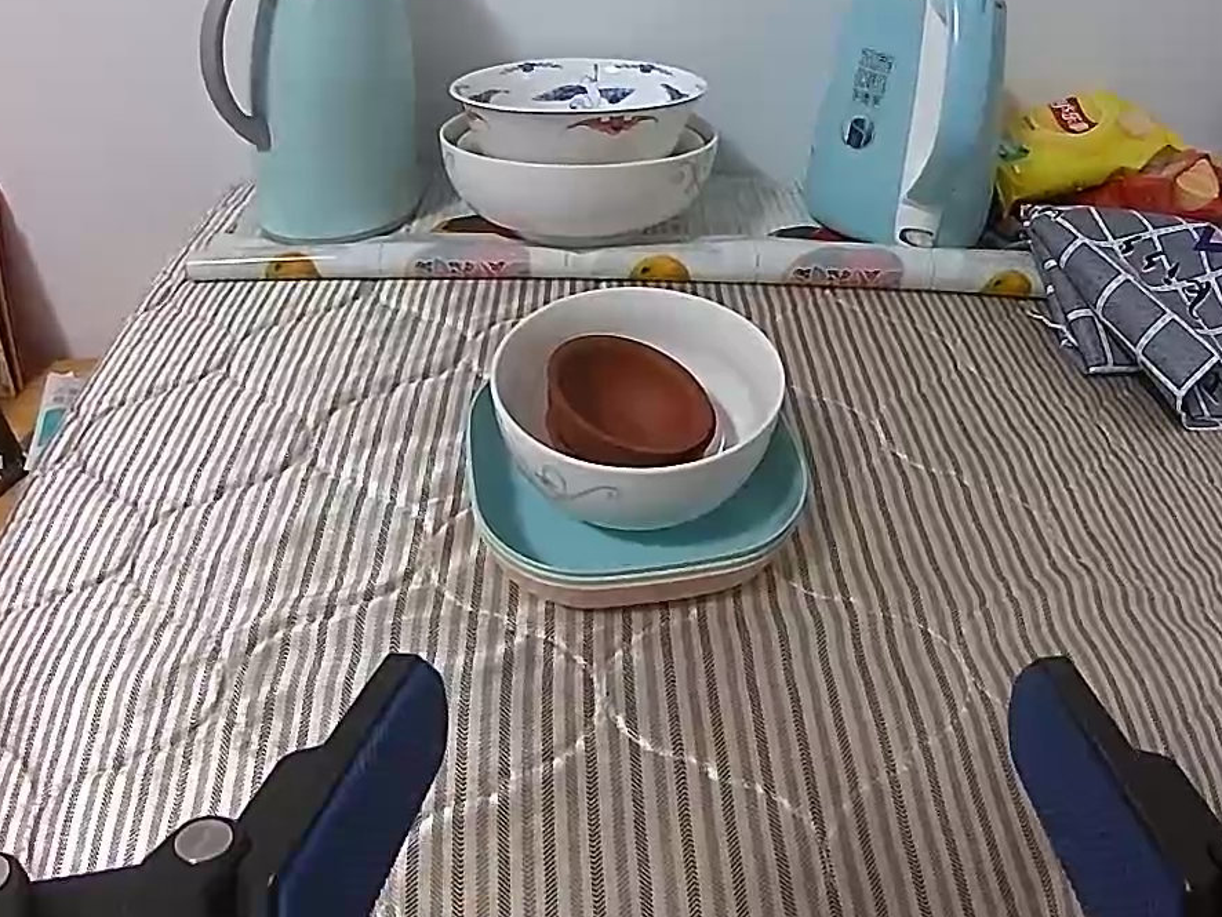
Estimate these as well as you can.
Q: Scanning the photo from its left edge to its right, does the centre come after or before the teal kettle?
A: after
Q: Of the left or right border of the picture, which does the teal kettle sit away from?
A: right
